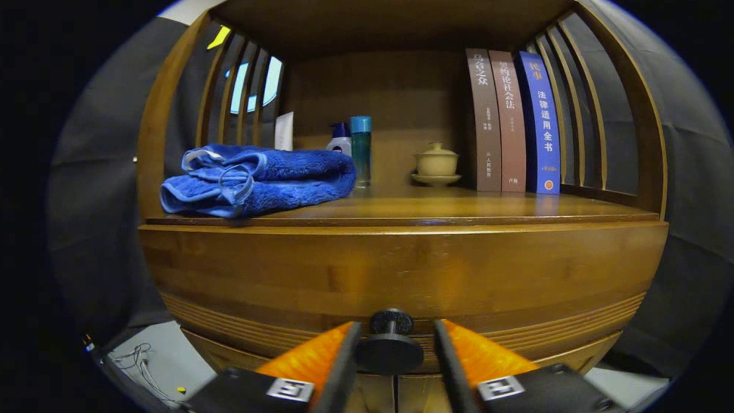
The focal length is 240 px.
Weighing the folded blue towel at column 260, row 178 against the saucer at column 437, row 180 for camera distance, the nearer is the folded blue towel.
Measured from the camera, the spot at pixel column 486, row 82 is 27.2 cm away.
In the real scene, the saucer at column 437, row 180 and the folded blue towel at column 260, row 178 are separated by 28.1 cm, point to point.
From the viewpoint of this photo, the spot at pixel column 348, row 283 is 13.6 cm away.
